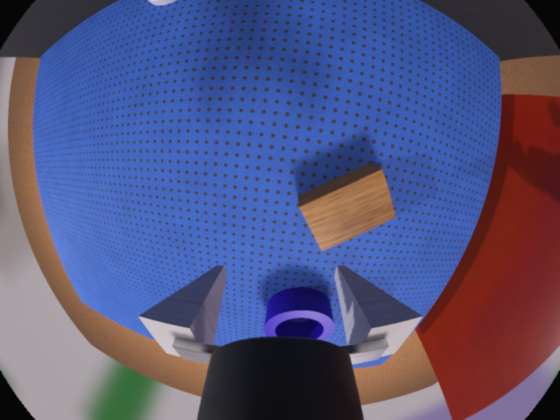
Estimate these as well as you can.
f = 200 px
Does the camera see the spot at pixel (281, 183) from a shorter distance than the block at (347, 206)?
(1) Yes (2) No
2
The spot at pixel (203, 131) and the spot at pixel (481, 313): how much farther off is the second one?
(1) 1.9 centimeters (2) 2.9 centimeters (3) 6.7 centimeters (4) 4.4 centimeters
3
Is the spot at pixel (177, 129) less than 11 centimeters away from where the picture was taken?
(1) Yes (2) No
2
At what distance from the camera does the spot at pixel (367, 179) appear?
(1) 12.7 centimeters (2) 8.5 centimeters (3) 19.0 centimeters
3
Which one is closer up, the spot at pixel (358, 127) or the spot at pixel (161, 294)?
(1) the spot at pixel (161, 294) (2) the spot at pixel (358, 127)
2
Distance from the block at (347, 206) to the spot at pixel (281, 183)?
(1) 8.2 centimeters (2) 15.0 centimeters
1
